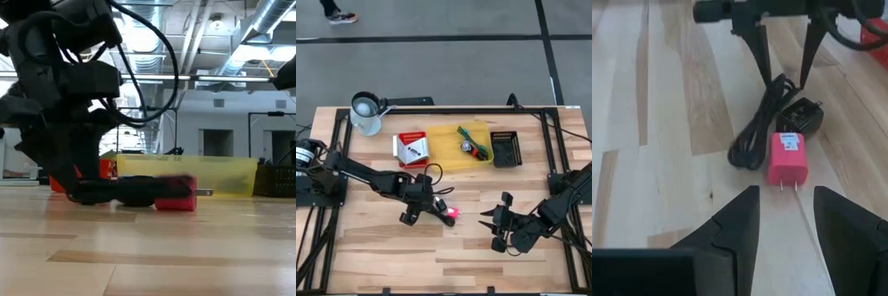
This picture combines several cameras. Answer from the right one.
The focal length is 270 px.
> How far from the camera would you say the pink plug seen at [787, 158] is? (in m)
0.230 metres
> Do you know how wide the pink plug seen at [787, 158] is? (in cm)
3.3 centimetres
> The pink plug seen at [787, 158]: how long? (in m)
0.049 metres
